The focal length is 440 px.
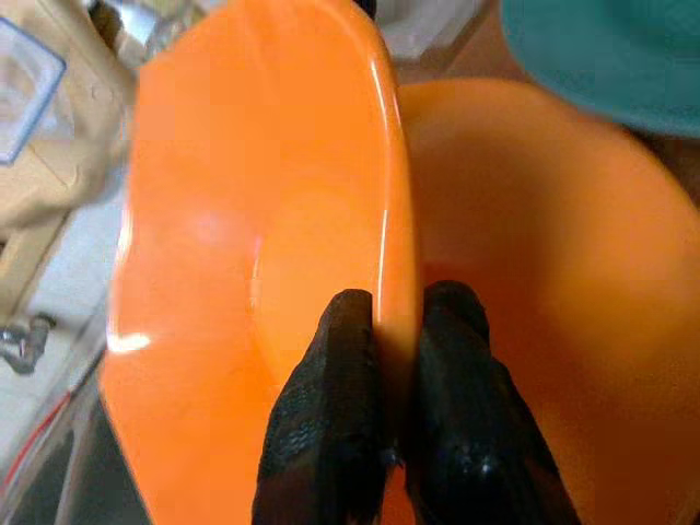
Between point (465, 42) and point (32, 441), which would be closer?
point (465, 42)

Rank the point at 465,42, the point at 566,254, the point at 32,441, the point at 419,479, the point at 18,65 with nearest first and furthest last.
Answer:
1. the point at 419,479
2. the point at 566,254
3. the point at 465,42
4. the point at 18,65
5. the point at 32,441

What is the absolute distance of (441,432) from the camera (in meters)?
0.060

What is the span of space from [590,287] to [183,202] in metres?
0.170

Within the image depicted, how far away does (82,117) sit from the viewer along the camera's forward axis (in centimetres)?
46.9

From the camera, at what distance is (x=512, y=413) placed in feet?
0.201

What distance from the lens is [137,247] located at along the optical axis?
209mm

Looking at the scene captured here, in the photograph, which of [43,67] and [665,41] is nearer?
[665,41]

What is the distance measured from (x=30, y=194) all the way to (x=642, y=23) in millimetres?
581

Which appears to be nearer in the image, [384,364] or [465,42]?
[384,364]

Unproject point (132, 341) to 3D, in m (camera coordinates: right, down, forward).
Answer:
(-0.103, 0.040, 0.211)

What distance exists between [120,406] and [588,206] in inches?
8.14

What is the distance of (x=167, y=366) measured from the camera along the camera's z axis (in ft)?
0.679

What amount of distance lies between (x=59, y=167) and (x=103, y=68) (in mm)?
122

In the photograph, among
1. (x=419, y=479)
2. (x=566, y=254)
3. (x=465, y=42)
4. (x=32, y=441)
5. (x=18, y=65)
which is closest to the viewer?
(x=419, y=479)

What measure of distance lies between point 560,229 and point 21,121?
1.645 ft

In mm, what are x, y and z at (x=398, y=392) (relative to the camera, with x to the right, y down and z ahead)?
(8, 22, 72)

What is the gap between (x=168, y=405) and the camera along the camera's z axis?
0.655ft

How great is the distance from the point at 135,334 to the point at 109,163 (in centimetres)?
37.0

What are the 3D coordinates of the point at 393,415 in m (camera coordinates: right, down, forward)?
(0.007, 0.026, 0.072)

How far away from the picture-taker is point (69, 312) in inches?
23.54

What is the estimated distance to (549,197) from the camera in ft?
0.427

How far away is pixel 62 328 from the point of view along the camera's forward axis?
1.988ft
